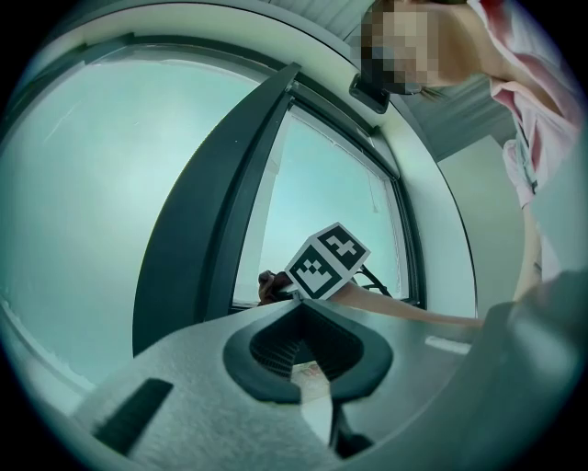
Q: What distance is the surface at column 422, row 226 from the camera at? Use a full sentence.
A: The surface at column 422, row 226 is at a depth of 25.3 in.
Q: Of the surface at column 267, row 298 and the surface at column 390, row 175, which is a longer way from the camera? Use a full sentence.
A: Between the surface at column 267, row 298 and the surface at column 390, row 175, the object deeper in the scene is the surface at column 390, row 175.
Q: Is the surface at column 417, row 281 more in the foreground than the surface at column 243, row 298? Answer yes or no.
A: no
